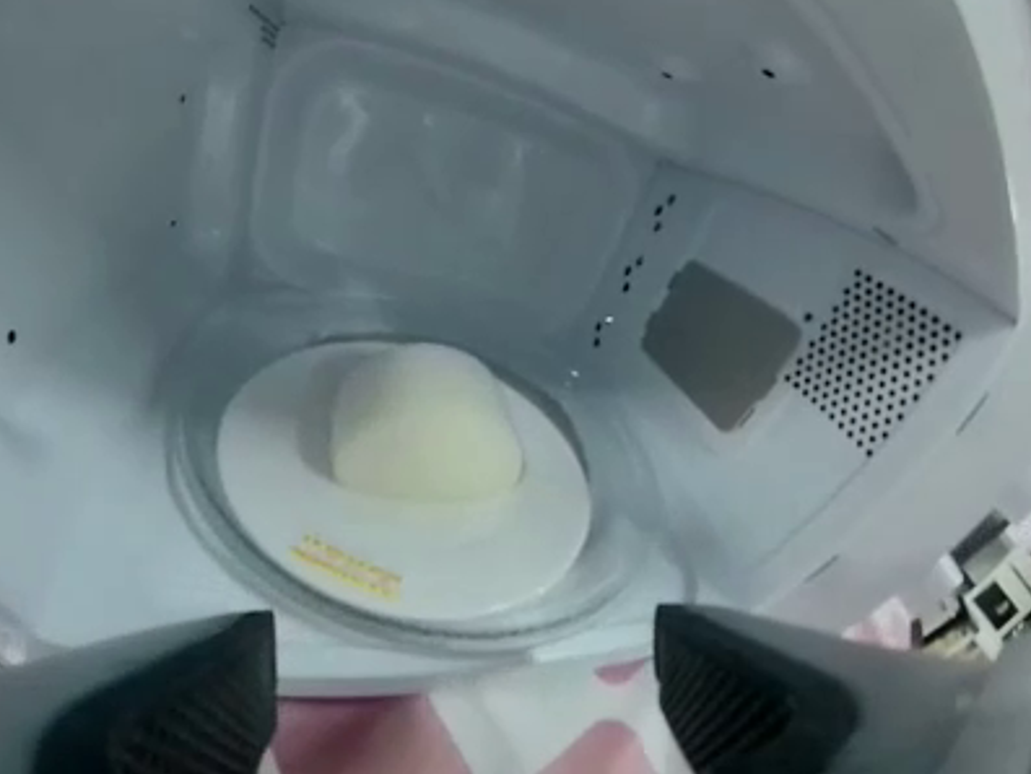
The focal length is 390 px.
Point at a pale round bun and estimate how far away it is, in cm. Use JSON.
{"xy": [419, 422], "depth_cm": 13.5}
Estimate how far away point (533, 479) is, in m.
0.168
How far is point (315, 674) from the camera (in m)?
0.100
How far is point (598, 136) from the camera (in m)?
0.247
